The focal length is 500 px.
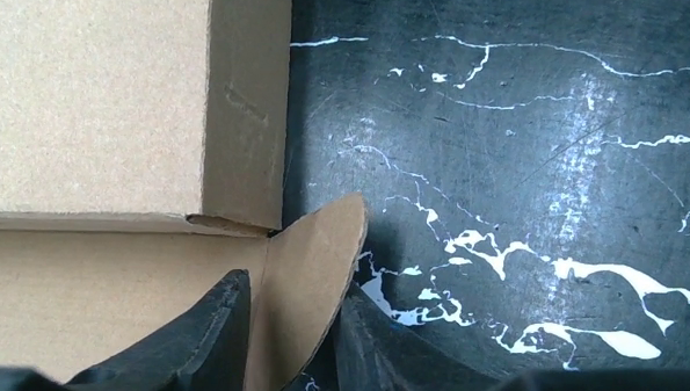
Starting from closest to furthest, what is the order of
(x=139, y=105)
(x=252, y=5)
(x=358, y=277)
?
(x=139, y=105) → (x=252, y=5) → (x=358, y=277)

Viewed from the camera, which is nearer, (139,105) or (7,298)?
(139,105)

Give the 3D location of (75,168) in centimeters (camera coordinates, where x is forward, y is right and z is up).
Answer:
(11.3, -6.3, 0.6)

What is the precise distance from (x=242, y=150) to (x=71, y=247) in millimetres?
79

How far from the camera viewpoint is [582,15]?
0.531ft

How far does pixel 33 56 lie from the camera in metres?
0.12

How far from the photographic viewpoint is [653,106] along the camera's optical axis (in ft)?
0.51

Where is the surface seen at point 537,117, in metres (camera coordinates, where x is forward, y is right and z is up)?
(0.160, 0.058, 0.023)

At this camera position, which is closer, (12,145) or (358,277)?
(12,145)

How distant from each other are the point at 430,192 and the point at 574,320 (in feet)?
0.18

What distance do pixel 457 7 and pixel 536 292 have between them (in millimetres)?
93

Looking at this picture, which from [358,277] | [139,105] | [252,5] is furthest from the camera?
[358,277]

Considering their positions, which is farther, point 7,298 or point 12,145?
point 7,298

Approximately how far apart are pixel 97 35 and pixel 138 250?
0.07 meters

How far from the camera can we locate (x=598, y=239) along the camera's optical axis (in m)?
0.15

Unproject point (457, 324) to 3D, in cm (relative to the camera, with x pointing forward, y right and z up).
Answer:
(15.5, 3.4, -3.9)

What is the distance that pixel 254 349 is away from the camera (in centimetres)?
14.8

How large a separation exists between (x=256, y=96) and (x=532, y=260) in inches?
3.72

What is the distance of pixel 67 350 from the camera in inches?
6.12

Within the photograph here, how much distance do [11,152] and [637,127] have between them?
0.17m

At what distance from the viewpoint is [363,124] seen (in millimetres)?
168

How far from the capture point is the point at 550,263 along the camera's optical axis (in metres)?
0.15

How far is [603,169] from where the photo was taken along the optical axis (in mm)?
155
